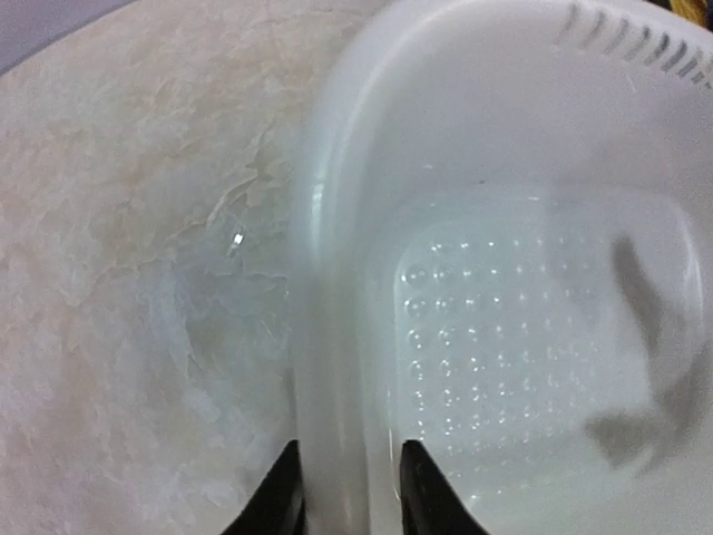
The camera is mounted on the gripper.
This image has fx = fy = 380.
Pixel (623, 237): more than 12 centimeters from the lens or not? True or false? True
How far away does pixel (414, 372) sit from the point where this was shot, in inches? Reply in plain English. The distance from the camera to pixel (414, 372) is 7.0 inches.
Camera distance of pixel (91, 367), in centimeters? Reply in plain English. The depth of pixel (91, 367) is 20.0 centimeters.
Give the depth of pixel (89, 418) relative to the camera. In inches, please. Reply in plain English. The distance from the camera to pixel (89, 418) is 7.7 inches.
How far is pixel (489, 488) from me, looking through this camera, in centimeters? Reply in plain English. Seen from the camera, pixel (489, 488) lies at a depth of 16.3 centimeters.
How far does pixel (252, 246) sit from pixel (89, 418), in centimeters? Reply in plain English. The distance of pixel (89, 418) from pixel (252, 246) is about 16.3 centimeters.
